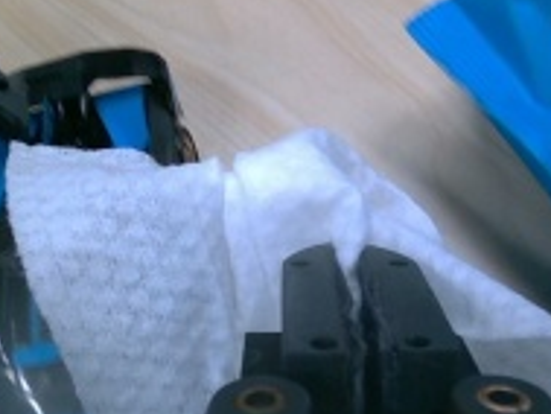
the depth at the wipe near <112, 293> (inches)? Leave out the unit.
3.6
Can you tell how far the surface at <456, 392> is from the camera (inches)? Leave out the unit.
2.6
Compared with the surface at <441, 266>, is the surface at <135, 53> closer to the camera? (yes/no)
No.
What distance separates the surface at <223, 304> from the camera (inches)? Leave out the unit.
3.7
